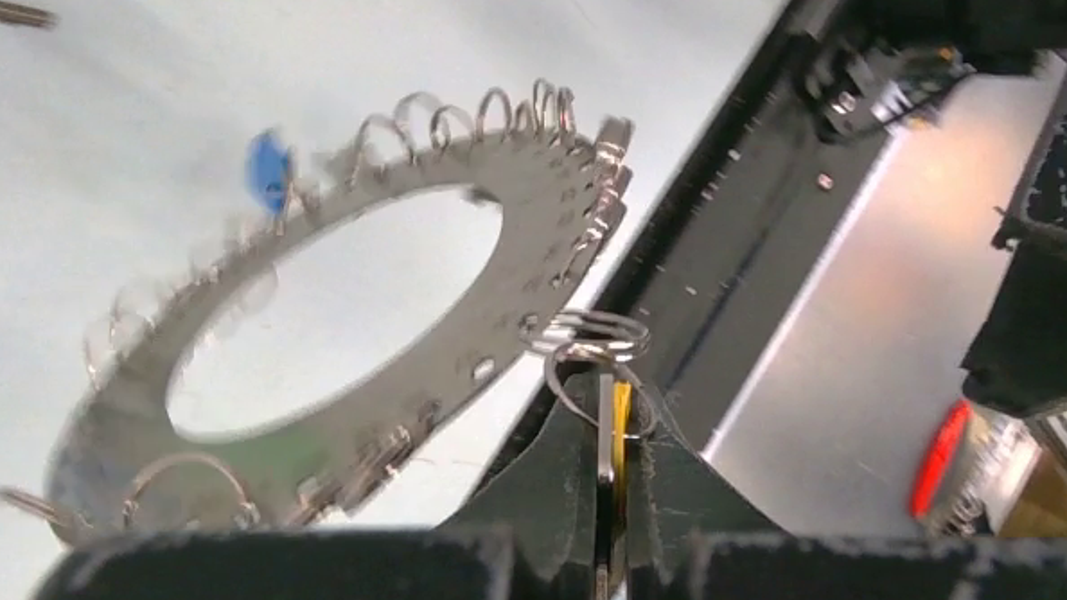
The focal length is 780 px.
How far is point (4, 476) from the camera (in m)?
0.312
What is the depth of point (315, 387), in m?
0.378
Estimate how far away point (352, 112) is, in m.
0.359
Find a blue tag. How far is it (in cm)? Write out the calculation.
Position in the image: (272, 162)
Opposite edges: (269, 130), (269, 212)
Apparent size = 212 - 130 = 82 px
Real size ≈ 3.7 cm
Distance from the camera = focal length × real size / apparent size = 780 × 3.7 / 82 = 35.2 cm
